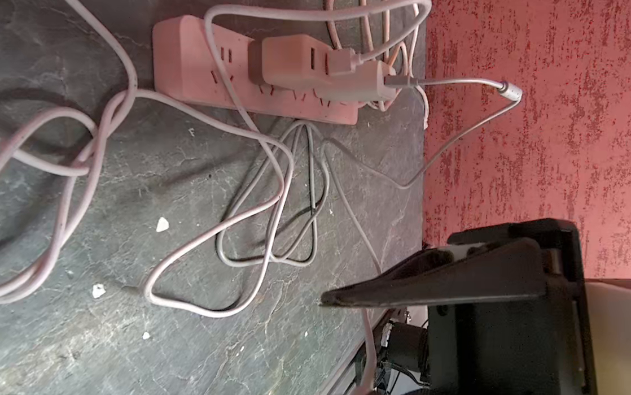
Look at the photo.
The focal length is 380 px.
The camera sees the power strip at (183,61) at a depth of 8.6 inches.
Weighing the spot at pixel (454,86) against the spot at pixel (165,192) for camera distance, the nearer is the spot at pixel (165,192).
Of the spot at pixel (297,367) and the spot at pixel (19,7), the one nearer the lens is the spot at pixel (19,7).
